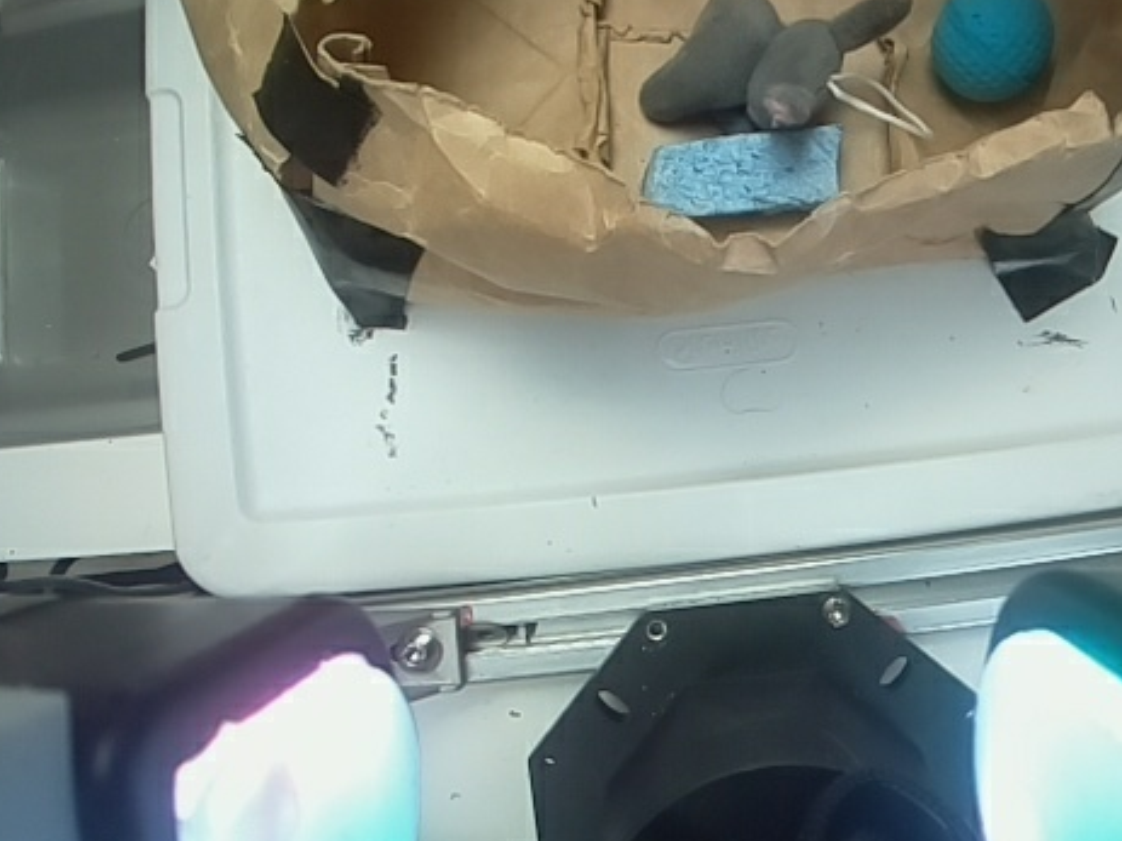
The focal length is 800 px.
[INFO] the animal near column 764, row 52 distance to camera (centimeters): 26.0
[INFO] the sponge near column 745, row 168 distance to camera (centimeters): 26.9
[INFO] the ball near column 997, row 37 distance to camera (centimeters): 25.8
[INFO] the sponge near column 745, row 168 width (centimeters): 2.9
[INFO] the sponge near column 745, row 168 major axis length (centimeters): 6.7
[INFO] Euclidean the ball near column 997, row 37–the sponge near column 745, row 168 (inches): 3.7
